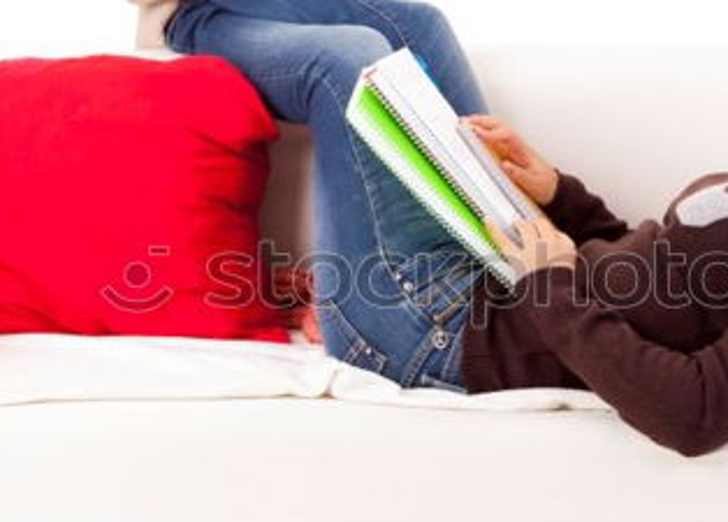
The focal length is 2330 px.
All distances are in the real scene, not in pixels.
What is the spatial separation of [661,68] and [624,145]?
0.46 ft

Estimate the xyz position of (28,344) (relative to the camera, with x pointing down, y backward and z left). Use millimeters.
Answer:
(123, -3455, 493)

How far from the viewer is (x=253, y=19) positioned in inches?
146

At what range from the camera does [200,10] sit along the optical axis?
3.77 m

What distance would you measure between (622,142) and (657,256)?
633mm

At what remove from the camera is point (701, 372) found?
296 centimetres

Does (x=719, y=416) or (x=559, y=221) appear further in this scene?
(x=559, y=221)

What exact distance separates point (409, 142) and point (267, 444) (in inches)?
18.9

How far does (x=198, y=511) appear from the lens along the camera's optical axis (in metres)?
3.07

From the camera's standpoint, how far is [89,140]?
359 cm

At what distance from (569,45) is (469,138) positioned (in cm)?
55

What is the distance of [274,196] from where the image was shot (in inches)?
150

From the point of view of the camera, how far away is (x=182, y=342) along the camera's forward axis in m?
3.46

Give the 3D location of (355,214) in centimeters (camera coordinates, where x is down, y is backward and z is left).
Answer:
(-7, -343, 1)

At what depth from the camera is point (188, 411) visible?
3085mm

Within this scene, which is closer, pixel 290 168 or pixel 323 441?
pixel 323 441

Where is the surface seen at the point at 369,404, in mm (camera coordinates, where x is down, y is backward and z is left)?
(191, -3098, -8)

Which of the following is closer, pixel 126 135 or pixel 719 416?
pixel 719 416

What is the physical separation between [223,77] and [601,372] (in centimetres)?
92

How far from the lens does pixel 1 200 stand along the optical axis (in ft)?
11.7

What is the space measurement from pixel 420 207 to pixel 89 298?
0.54 meters
